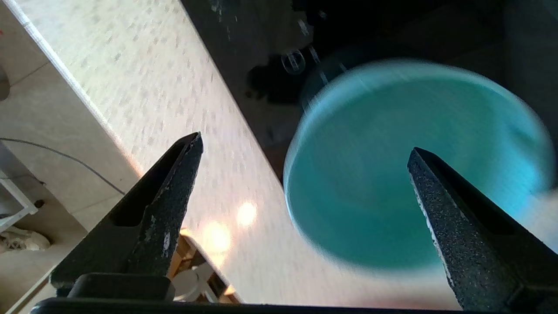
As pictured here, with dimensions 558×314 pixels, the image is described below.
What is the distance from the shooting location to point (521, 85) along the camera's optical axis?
0.155 metres

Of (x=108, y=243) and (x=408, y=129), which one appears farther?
(x=408, y=129)

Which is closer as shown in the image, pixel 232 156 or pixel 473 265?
pixel 473 265

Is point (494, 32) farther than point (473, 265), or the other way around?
point (494, 32)

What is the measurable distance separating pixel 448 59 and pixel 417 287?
0.194 meters

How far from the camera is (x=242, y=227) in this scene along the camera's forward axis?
0.233 meters

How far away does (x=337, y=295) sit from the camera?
261 millimetres

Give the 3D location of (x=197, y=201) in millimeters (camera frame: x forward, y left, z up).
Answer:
(226, 66, -33)

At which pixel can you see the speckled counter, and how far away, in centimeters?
[153,87], 19.0 centimeters

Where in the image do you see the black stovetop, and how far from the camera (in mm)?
[392, 30], 156 mm

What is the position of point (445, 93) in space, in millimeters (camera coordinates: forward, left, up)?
(152, -90, 36)

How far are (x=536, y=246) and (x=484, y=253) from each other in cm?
1.2

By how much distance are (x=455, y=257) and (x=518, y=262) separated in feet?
0.062

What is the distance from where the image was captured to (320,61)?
6.72 inches

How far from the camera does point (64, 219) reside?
1.480 metres

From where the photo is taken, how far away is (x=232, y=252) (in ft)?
0.810

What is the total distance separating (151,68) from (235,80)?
0.183 feet

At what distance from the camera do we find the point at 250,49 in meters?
0.173

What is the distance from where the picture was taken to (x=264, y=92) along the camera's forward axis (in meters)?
0.185
